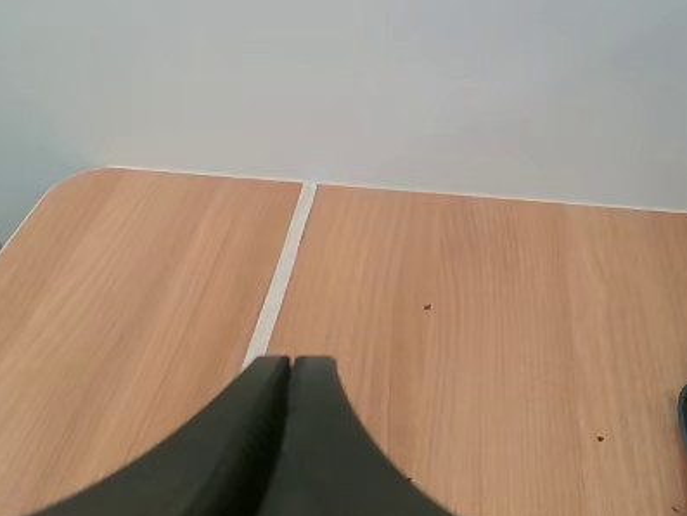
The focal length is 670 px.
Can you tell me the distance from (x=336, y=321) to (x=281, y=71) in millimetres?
179

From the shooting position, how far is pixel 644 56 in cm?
41.0

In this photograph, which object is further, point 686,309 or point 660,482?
point 686,309

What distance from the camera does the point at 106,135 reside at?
0.549 meters

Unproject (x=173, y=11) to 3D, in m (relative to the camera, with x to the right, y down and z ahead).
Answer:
(-0.115, -0.167, 0.448)

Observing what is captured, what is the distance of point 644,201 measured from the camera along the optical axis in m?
0.494

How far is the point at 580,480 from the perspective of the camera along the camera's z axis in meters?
0.360

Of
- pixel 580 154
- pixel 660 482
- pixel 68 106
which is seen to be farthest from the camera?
pixel 68 106

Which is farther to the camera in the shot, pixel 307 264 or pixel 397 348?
pixel 307 264

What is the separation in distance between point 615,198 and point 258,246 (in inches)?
10.61

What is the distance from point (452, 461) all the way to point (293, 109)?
269mm

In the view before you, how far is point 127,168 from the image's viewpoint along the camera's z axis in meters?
0.571

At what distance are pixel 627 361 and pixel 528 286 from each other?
0.079 meters

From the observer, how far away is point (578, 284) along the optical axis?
17.87 inches

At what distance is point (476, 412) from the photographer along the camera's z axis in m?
0.392

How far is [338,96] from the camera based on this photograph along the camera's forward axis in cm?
47.7

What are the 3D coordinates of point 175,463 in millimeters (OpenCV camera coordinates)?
(-20, 25, 83)

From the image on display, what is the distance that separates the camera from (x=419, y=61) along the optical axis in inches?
17.46

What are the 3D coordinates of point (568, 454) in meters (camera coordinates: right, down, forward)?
(0.123, 0.108, 0.371)

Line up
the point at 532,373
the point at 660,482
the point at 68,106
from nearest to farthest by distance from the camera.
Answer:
the point at 660,482, the point at 532,373, the point at 68,106

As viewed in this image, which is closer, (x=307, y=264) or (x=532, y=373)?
(x=532, y=373)

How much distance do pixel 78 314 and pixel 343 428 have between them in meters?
0.407

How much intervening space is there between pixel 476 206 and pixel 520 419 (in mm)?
182
